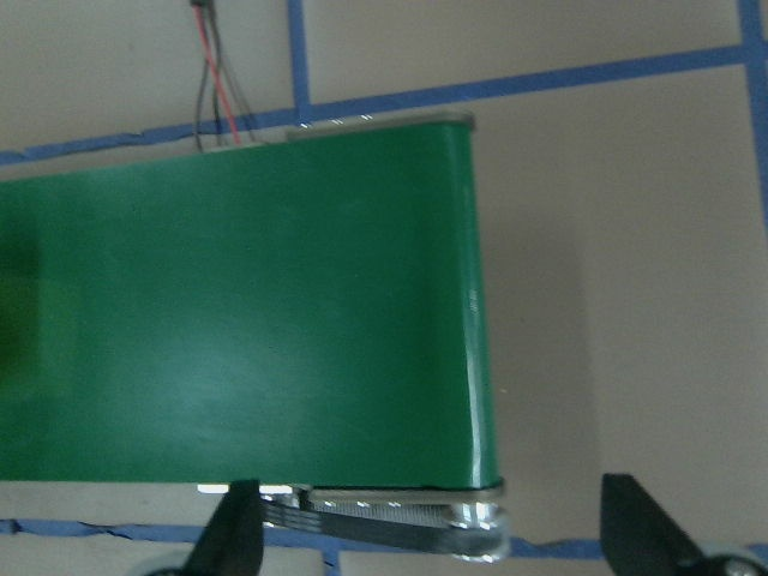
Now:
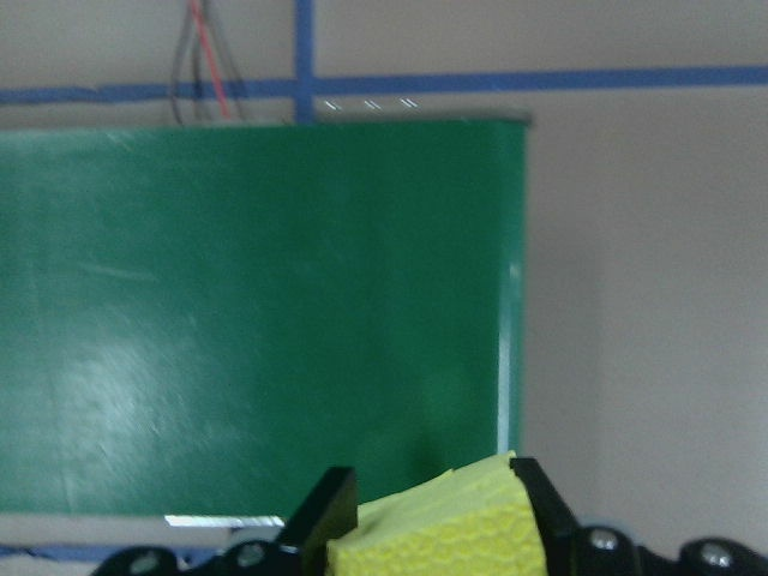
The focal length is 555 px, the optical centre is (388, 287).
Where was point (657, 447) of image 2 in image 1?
out of view
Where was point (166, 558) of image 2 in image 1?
on the gripper
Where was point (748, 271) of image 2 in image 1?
out of view
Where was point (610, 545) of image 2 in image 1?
on the gripper
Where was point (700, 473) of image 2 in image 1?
out of view
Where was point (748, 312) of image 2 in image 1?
out of view
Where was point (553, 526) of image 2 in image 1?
on the gripper
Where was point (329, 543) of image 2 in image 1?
on the gripper
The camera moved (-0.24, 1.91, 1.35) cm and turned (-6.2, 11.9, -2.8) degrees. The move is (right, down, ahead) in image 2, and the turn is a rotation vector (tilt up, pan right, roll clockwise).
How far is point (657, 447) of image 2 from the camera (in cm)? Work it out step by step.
In image 1: out of view, so can't triangulate
Depth by eye ≈ 28.6 cm
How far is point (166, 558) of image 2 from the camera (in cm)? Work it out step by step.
In image 1: it moves with the camera, so can't triangulate
Depth by eye ≈ 10.5 cm
